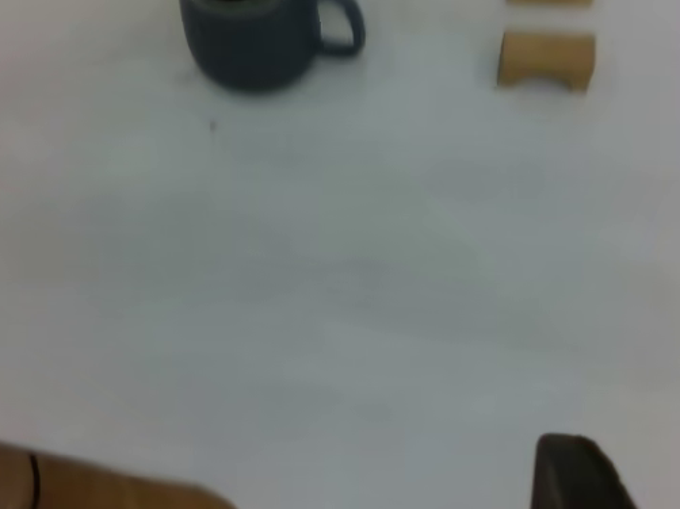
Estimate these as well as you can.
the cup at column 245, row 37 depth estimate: 524 mm.
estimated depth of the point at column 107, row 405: 481 mm.
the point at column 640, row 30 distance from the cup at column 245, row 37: 283 mm.
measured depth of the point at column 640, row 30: 599 mm.
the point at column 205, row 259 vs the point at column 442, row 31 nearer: The point at column 205, row 259.
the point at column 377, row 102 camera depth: 578 mm.
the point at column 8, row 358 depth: 497 mm.
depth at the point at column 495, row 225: 530 mm.
